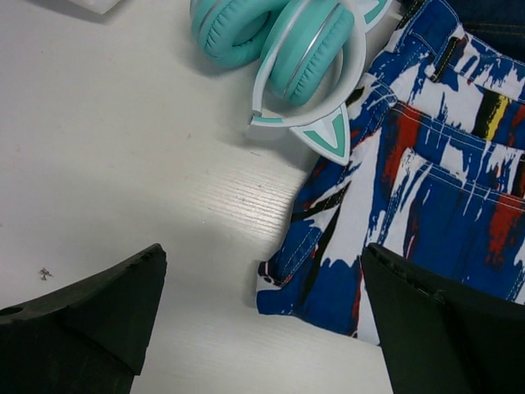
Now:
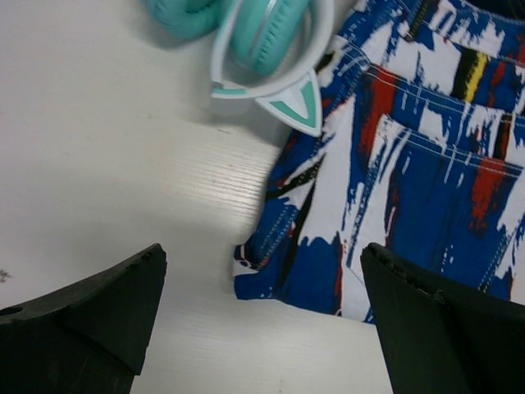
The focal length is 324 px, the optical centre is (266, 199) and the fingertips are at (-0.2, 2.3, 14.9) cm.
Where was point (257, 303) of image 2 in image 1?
[276, 318]
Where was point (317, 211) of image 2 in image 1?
[340, 234]
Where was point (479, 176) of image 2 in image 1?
[497, 212]
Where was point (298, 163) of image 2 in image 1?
[324, 189]
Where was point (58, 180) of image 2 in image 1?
[100, 190]
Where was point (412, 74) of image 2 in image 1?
[436, 112]
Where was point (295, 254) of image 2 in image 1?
[317, 274]
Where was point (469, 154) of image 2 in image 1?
[488, 190]
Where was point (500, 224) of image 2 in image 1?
[517, 259]
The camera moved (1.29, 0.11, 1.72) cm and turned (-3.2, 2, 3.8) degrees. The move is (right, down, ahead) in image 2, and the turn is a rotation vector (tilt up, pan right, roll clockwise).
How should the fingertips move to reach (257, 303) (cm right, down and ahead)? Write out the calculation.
In image 1: (276, 318)
Lens distortion: small
With the camera's turn undone = (276, 318) rotated by (3.2, -2, -3.8) degrees = (272, 297)
Shift in x = 272 − 257 = 15 px
Pixels from centre = 272 − 266 = 6 px
Depth = (focal length × move right − pixels from centre × move ahead) ÷ shift = (324 × 1.29 − 6 × 1.72) ÷ 15 = (417.96 − 10.32) ÷ 15 = 407.64 ÷ 15 = 27.2 cm
Right of the camera = (x − centre x) × depth ÷ focal length = (257 − 266) × 27.2 ÷ 324 = -0.8 cm
Down from the camera = (y − centre y) × depth ÷ focal length = (303 − 199) × 27.2 ÷ 324 = 8.7 cm
From the fingertips = (right, down, depth) − fingertips = (-0.8, 8.7, 27.2) − (-0.2, 2.3, 14.9) = (-0.6, 6.4, 12.3) cm
If I closed now, would that point be between the fingertips? no
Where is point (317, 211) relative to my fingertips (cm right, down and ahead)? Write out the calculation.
In image 1: (340, 234)
Lens distortion: small
With the camera's turn undone = (340, 234) rotated by (3.2, -2, -3.8) degrees = (329, 211)
Shift in x = 329 − 317 = 12 px
Pixels from centre = 329 − 266 = 63 px
Depth = (focal length × move right − pixels from centre × move ahead) ÷ shift = (324 × 1.29 − 63 × 1.72) ÷ 12 = (417.96 − 108.36) ÷ 12 = 309.6 ÷ 12 = 25.8 cm
Right of the camera = (x − centre x) × depth ÷ focal length = (317 − 266) × 25.8 ÷ 324 = 4.1 cm
Down from the camera = (y − centre y) × depth ÷ focal length = (211 − 199) × 25.8 ÷ 324 = 1.0 cm
From the fingertips = (right, down, depth) − fingertips = (4.1, 1.0, 25.8) − (-0.2, 2.3, 14.9) = (4.3, -1.3, 10.9) cm
If I closed now, would that point be between the fingertips? no
